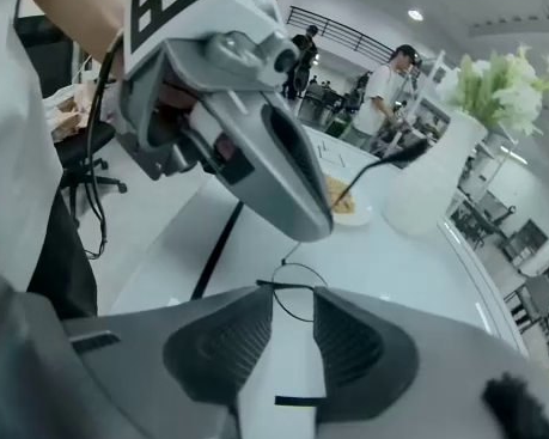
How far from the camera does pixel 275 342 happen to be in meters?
0.11

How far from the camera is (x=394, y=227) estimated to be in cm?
26.1

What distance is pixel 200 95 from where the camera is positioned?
8.6 cm

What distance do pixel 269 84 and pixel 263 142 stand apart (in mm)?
61

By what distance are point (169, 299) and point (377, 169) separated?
573mm

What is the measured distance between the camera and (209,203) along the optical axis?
0.19 m

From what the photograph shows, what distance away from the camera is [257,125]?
0.10 m

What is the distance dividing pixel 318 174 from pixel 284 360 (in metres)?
0.14

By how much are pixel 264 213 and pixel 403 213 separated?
241 mm

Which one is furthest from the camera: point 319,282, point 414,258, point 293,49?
point 414,258

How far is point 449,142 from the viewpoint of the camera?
0.17 metres

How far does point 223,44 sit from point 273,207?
106 millimetres

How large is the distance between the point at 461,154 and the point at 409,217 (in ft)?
0.40

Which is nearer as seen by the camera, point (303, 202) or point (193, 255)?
point (303, 202)

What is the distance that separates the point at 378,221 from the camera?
26.2 centimetres

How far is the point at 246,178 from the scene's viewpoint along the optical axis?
0.11 meters

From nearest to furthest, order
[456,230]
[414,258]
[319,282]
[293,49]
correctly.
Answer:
[293,49] < [319,282] < [414,258] < [456,230]

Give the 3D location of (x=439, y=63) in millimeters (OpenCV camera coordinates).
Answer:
(1738, -1629, 997)

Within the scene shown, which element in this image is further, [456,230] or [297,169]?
[456,230]

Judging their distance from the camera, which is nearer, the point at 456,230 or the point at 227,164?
the point at 227,164

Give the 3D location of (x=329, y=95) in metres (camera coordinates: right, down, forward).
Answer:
(1.160, -2.710, 3.224)

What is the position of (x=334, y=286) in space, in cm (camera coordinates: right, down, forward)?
(5.4, 6.3, 15.8)

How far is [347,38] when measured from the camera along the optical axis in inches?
137.00
